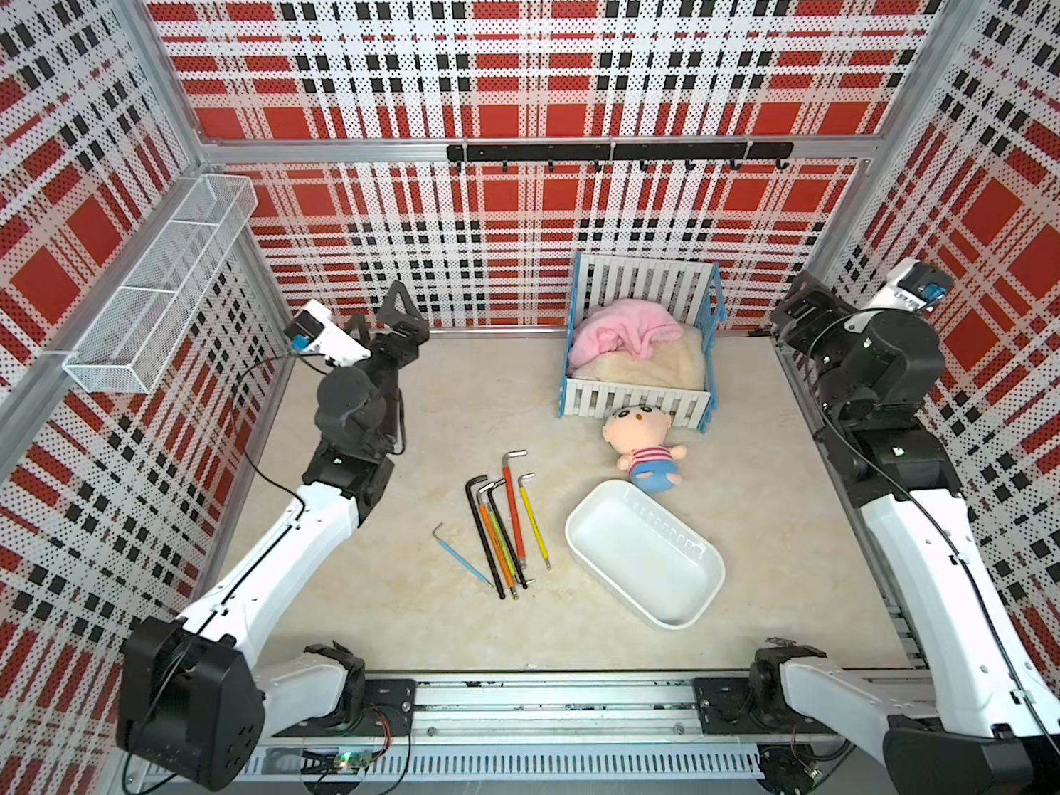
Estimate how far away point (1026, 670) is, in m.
0.383
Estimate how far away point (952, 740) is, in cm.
38.1
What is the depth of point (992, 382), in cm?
73.2
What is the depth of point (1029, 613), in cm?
68.6
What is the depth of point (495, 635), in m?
0.820
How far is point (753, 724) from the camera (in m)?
0.732
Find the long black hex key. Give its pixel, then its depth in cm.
(468, 487), 97.5 cm
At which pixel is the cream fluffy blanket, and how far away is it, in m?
(678, 361), 1.063 m
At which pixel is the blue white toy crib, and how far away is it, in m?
(638, 341), 1.023 m
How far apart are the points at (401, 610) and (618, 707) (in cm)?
36.1
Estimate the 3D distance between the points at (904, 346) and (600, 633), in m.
0.604
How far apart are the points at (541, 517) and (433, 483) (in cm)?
21.4
